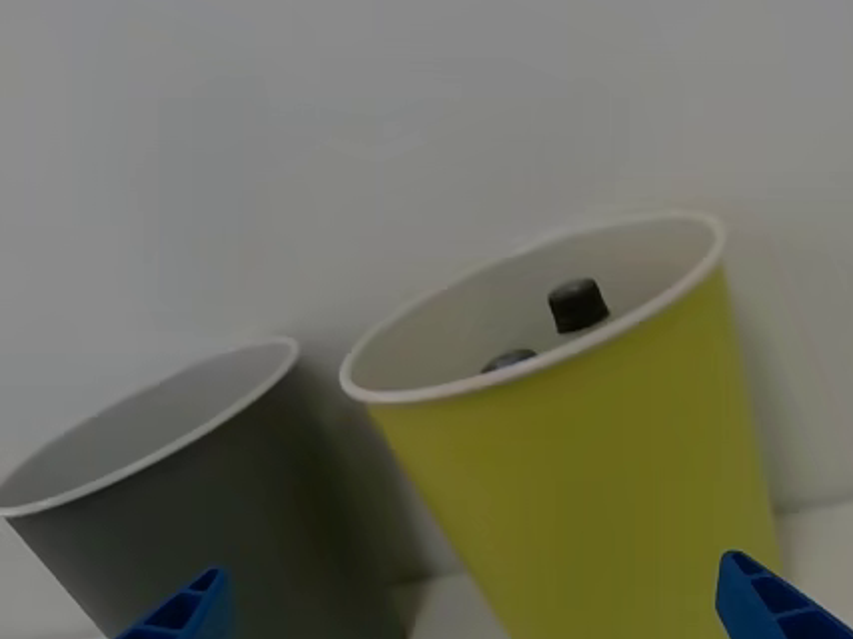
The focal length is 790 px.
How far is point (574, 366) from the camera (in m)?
0.312
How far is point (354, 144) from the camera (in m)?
0.496
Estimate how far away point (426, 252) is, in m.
0.515
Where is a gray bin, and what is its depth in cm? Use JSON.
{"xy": [238, 462], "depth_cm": 43.4}
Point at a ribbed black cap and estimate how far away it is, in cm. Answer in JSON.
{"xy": [578, 302], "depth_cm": 45.7}
